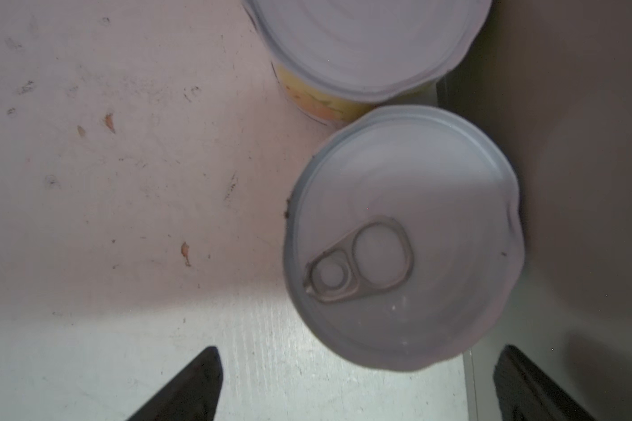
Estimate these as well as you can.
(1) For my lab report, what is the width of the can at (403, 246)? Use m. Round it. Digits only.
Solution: 0.07
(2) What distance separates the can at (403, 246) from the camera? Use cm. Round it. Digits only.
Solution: 9
